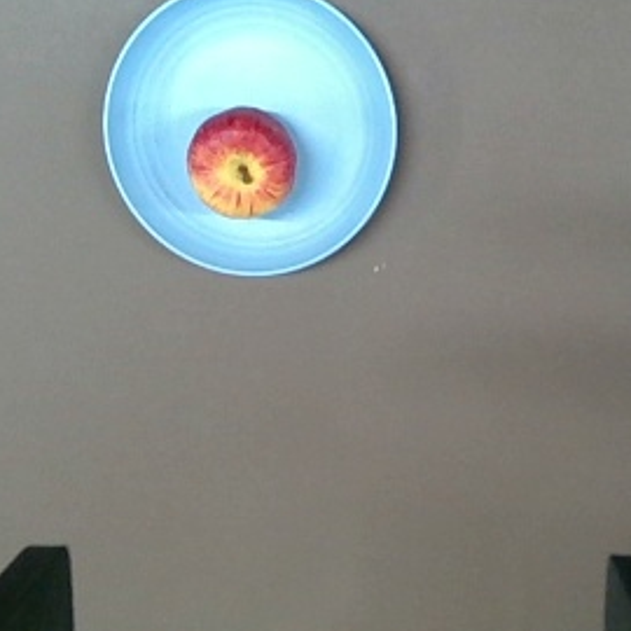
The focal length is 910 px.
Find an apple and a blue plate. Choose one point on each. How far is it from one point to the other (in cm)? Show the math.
Apple: at (241, 150), depth ≈ 57.5 cm
Blue plate: at (241, 43), depth ≈ 61.6 cm
Gap in the image plane ≈ 7.9 cm
Depth gap = 61.6 − 57.5 = 4.1 cm
Distance = √(gap in the image plane² + depth gap²) = √(7.9² + 4.1²) = 8.9 cm
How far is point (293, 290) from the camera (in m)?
0.66
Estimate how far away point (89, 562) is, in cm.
71.1
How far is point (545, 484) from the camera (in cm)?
68.2
